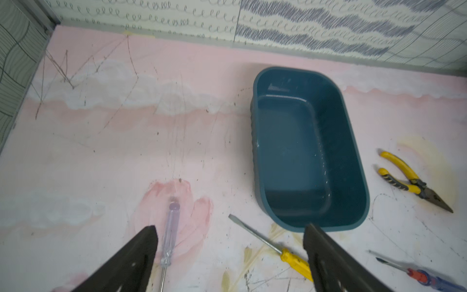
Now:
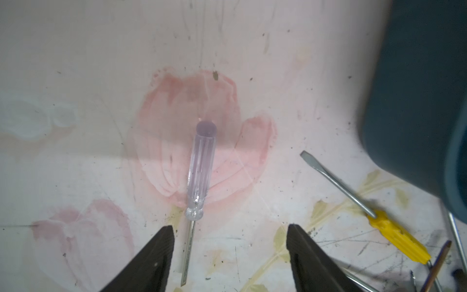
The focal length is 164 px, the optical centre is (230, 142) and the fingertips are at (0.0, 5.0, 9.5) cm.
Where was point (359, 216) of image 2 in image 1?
[275, 256]
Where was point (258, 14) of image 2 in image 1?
[198, 154]
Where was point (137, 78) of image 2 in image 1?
[141, 186]
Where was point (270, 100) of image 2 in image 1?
[207, 188]
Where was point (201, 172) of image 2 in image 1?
[170, 233]
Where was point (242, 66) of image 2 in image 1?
[192, 175]
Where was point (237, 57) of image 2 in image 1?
[190, 171]
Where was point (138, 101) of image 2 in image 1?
[140, 196]
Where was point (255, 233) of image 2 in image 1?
[207, 280]
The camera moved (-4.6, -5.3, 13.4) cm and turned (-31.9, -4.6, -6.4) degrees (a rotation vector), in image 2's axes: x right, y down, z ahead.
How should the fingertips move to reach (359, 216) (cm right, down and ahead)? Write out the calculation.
Match in image 1: (275, 256)
Lens distortion: small
Without the rotation = (275, 256) rotated by (31.9, 4.6, 6.4) degrees = (274, 155)
Shift in x = 274 - 359 = -85 px
Pixels from centre = 274 - 230 = 44 px
Depth = (focal length * move right - pixels from centre * move ahead) / shift = (164 * (-4.6) - 44 * 13.4) / (-85) = (-754.4 - 589.6) / (-85) = -1344 / (-85) = 15.8 cm
Right of the camera ~ 12.5 cm
Down from the camera ~ 6.7 cm
From the fingertips = (right, down, depth) - fingertips = (12.5, 6.7, 15.8) - (0.0, 5.0, 9.5) = (12.5, 1.7, 6.3) cm
Is that point where the fingertips would close? no
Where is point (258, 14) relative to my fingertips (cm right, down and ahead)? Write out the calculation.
Match in image 1: (198, 154)
Lens distortion: small
Without the rotation = (198, 154) rotated by (31.9, 4.6, 6.4) degrees = (213, 53)
Shift in x = 213 - 258 = -45 px
Pixels from centre = 213 - 230 = -17 px
Depth = (focal length * move right - pixels from centre * move ahead) / shift = (164 * (-4.6) - (-17) * 13.4) / (-45) = (-754.4 - (-227.8)) / (-45) = -526.6 / (-45) = 11.7 cm
Right of the camera ~ 2.0 cm
Down from the camera ~ -8.5 cm
From the fingertips = (right, down, depth) - fingertips = (2.0, -8.5, 11.7) - (0.0, 5.0, 9.5) = (2.0, -13.5, 2.2) cm
Is that point where the fingertips would close? no
